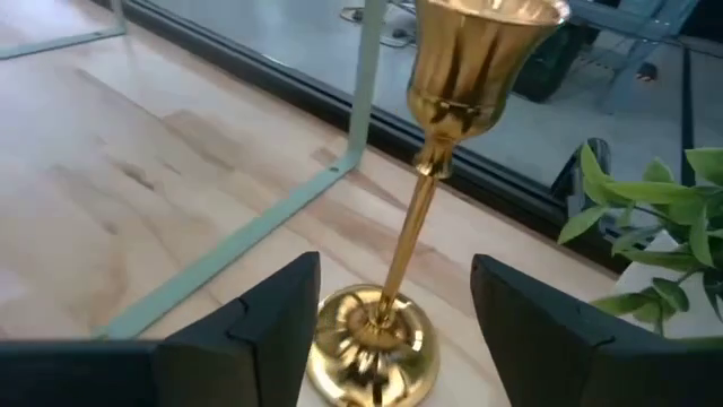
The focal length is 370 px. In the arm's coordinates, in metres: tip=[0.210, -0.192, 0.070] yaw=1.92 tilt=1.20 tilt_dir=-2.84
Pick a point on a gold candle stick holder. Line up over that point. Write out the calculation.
Gold candle stick holder: pixel (373, 367)
Going straight down, the gripper lands at: (365, 381)
Error right in the image ≈ 0.004 m
Error up in the image ≈ 0.006 m
Image right, in the arm's axes = (cos(yaw), sin(yaw)) = (cos(1.92), sin(1.92)) = (-0.342, 0.940)
Image up, in the arm's axes = (-sin(yaw), cos(yaw)) = (-0.940, -0.342)
Move = error right · image right + error up · image up = 0.004 · (-0.342, 0.940) + 0.006 · (-0.940, -0.342) = (-0.007, 0.002) m
Goal = tip + move = (0.210, -0.192) + (-0.007, 0.002) = (0.203, -0.190) m
Distance to move = √((-0.007)² + 0.002²) = 0.007 m
Lined up to begin with (within 0.02 m)? 0.007 < 0.02, so yes
